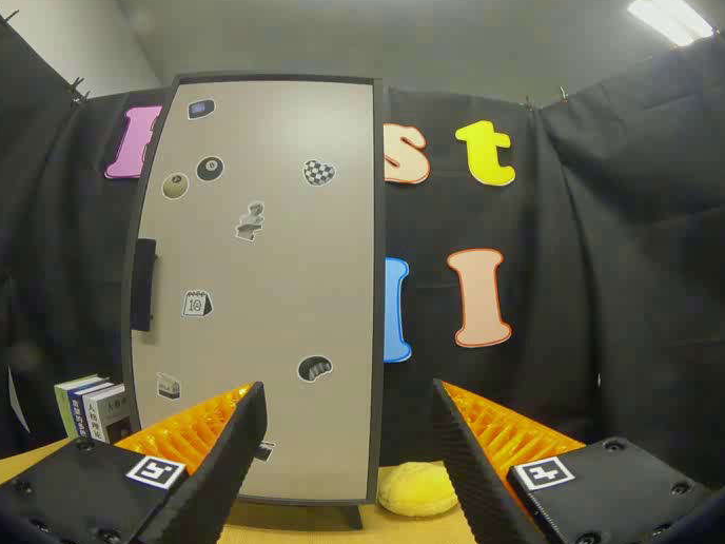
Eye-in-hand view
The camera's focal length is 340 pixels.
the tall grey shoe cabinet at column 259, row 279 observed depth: 45.6 centimeters
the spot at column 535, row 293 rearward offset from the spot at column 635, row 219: 22.7 centimeters
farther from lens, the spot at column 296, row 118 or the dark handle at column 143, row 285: The spot at column 296, row 118
